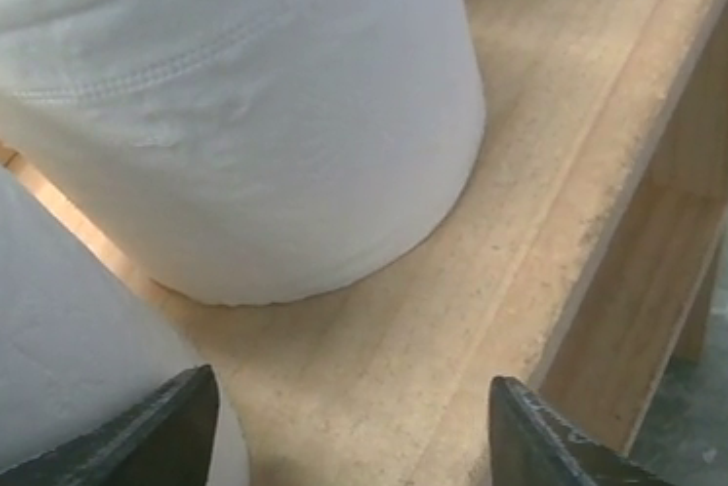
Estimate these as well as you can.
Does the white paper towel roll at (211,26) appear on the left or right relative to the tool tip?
left
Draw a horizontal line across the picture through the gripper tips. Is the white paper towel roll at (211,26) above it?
yes
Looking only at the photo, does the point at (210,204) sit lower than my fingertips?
no
